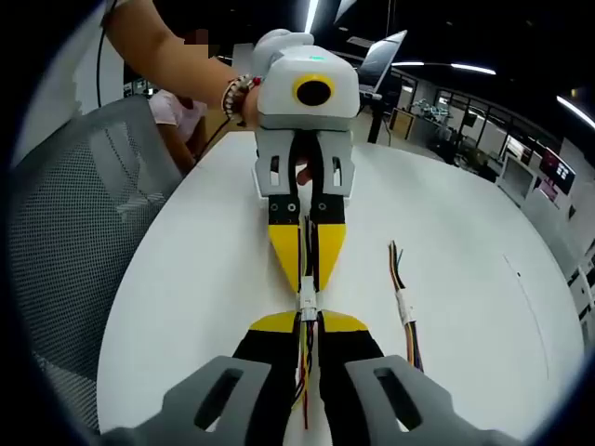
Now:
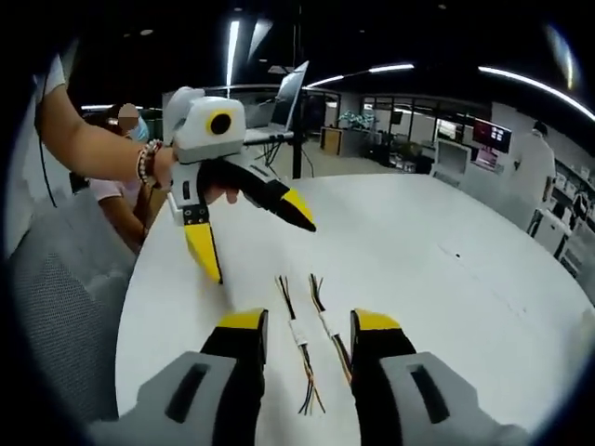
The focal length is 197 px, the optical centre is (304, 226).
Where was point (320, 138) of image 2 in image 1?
[390, 119]
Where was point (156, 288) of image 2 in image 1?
[198, 216]
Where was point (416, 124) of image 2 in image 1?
[486, 133]
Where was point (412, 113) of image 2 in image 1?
[485, 121]
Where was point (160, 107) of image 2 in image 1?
[230, 56]
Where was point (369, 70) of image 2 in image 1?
[451, 64]
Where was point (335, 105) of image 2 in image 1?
[410, 90]
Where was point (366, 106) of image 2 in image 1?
[442, 100]
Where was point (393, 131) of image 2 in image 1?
[464, 132]
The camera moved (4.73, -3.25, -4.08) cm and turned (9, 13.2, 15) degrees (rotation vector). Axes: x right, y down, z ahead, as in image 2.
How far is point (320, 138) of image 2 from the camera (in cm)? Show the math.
Same point in image 1: (390, 119)
Lens distortion: too large to triangulate
Estimated depth ≈ 536.7 cm
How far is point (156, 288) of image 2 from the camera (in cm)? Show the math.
Same point in image 1: (198, 216)
Lens distortion: too large to triangulate
Estimated depth ≈ 22.1 cm
